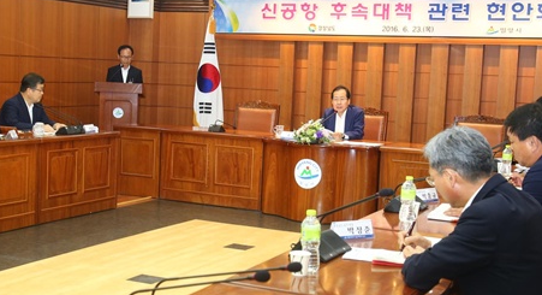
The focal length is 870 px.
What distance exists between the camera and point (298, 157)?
807cm

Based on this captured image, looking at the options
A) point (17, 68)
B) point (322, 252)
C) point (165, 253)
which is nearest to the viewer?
point (322, 252)

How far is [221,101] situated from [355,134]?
3533 mm

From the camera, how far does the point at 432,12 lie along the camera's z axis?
1005cm

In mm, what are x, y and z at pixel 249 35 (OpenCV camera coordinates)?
(-277, -1430, 11122)

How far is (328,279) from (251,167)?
5544 mm

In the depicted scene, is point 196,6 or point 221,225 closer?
point 221,225

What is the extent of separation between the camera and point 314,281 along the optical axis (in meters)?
3.15

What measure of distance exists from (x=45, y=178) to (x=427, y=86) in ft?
16.4

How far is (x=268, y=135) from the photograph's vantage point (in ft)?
28.6

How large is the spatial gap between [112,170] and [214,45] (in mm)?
3500

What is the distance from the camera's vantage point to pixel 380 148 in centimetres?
807

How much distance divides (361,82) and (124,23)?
11.7ft

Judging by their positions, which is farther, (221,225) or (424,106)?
(424,106)

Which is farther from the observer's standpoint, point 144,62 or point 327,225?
point 144,62

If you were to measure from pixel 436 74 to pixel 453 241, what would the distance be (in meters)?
7.77

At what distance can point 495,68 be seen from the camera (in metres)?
10.2

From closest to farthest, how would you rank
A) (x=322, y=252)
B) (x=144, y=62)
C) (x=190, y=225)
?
(x=322, y=252) → (x=190, y=225) → (x=144, y=62)

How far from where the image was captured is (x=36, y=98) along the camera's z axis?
8.11 m

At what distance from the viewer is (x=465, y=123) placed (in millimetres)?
8417

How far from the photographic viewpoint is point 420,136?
10.7 metres

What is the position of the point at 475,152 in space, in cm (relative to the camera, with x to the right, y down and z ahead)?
(68, 2, 288)

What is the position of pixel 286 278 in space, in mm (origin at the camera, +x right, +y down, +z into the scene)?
(57, 481, 3175)
